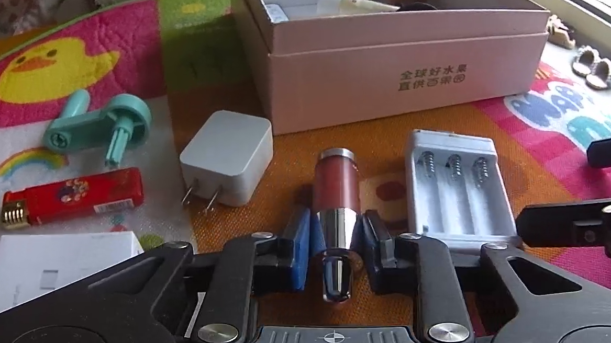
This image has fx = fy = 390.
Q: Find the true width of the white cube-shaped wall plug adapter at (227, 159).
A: I'd estimate 3.9 cm.
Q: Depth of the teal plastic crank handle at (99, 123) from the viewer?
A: Roughly 18.9 cm from the viewpoint.
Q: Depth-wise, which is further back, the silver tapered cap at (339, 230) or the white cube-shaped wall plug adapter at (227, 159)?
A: My answer is the white cube-shaped wall plug adapter.
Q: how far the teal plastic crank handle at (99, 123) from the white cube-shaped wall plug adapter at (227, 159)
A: Approximately 8.4 cm.
